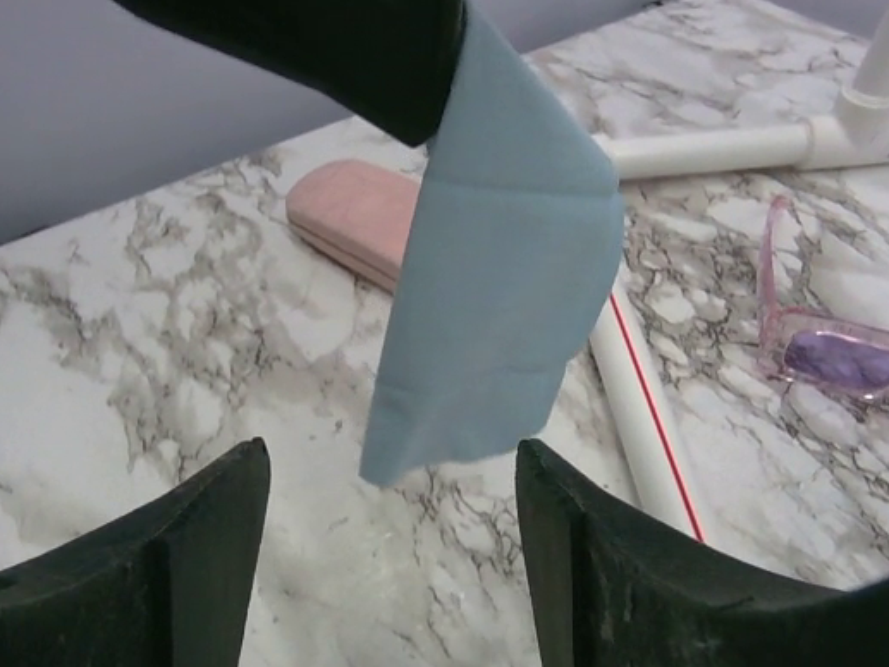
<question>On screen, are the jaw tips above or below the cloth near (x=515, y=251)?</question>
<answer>below</answer>
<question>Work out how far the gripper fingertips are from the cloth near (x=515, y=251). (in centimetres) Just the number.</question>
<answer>5.5</answer>
